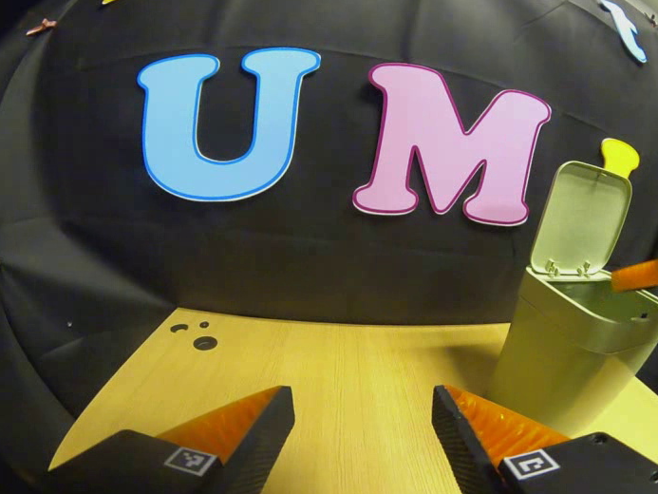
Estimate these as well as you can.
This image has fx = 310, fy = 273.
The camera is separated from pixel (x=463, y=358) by 0.568 m.
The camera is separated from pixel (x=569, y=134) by 0.449 m.
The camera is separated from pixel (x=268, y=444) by 0.101 m.
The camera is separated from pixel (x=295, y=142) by 0.483 m.
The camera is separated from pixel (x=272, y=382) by 0.498 m.
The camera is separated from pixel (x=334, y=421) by 0.408 m.
